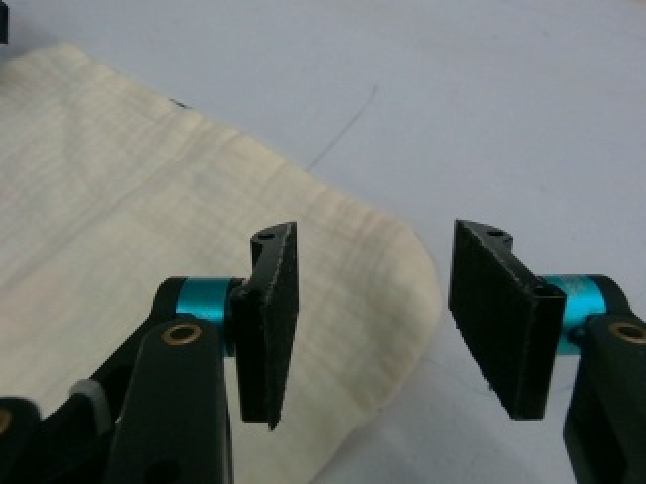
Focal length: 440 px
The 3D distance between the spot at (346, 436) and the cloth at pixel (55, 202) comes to 6.8 in.
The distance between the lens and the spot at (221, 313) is 3.0 in.
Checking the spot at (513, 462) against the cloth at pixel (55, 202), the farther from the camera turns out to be the cloth at pixel (55, 202).
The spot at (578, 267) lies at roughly 5.9 in from the camera.
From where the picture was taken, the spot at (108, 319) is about 6.8 in away.
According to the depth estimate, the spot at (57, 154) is 9.0 in from the camera.
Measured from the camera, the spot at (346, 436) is 5.4 in away.
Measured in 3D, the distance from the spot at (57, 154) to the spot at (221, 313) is 7.9 in.
